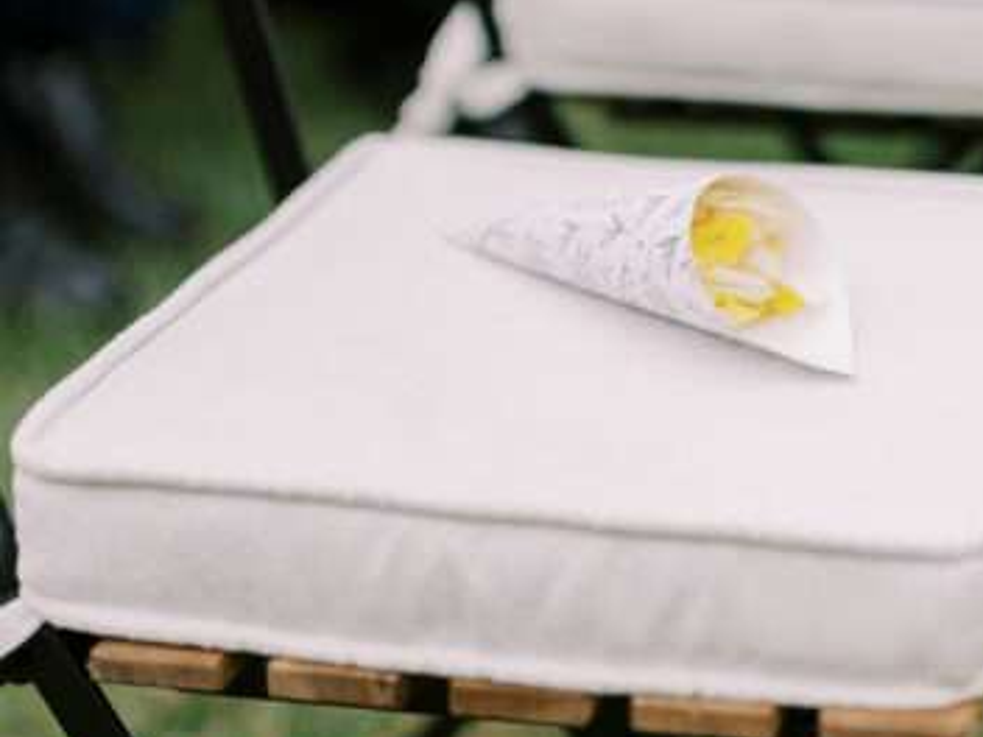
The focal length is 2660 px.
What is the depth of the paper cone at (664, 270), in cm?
150.1
